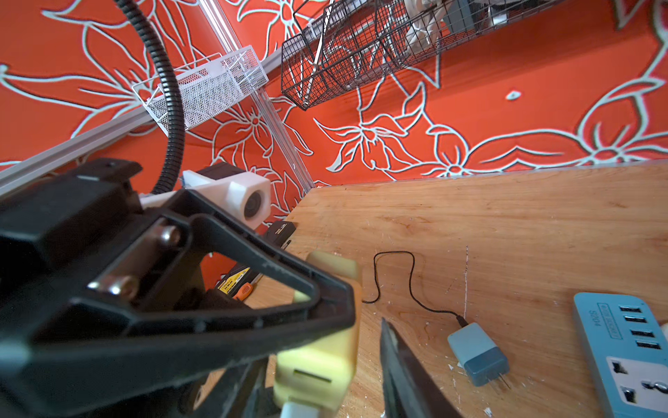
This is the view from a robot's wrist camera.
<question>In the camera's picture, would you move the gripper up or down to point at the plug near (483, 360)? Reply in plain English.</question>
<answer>It has to go down to point at the plug near (483, 360).</answer>
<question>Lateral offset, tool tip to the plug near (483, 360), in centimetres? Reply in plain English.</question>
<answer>Roughly 16.5 cm right.</answer>
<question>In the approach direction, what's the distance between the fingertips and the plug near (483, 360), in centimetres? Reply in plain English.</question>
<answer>Still 9.1 cm.</answer>
